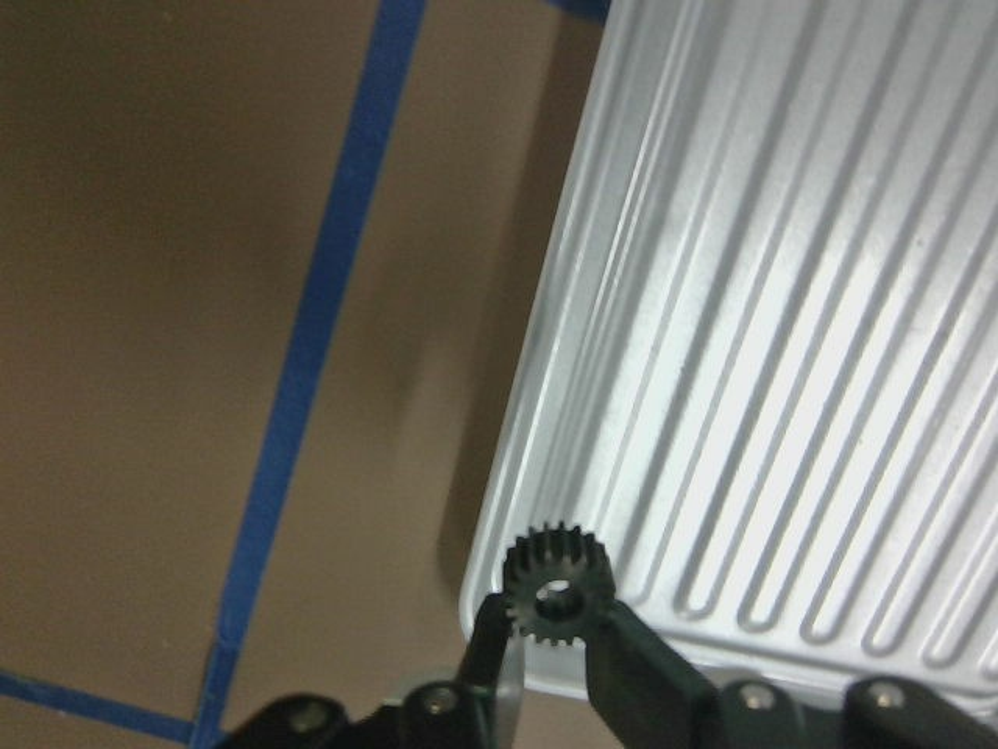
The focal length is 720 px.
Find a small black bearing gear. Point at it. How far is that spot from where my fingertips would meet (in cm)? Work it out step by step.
Where the fingertips would meet: at (557, 641), depth ≈ 16.0 cm
Small black bearing gear: at (559, 585), depth ≈ 14.9 cm
Ahead = object depth - fingertip depth = 14.9 - 16.0 = -1.1 cm
Right of the fingertips ≈ 0.0 cm
Down from the fingertips ≈ -1.5 cm
Straight-line distance = sqrt(ahead^2 + right^2 + down^2) = sqrt((-1.1)^2 + 0.0^2 + (-1.5)^2) = 1.9 cm
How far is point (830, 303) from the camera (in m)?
0.179
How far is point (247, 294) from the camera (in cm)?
18.0
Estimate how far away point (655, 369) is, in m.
0.185
